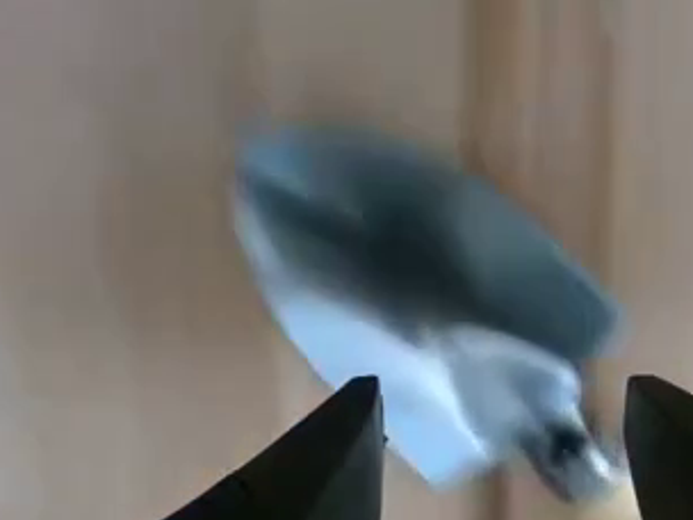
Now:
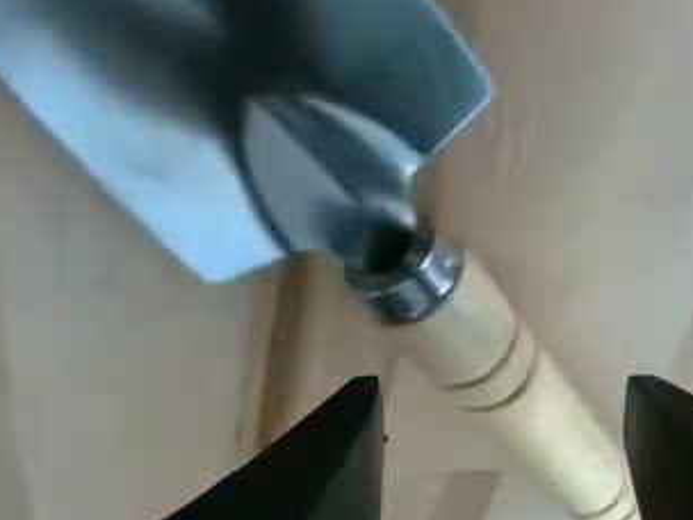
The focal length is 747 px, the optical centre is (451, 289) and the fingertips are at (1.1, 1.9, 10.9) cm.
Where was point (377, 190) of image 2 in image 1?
[547, 400]
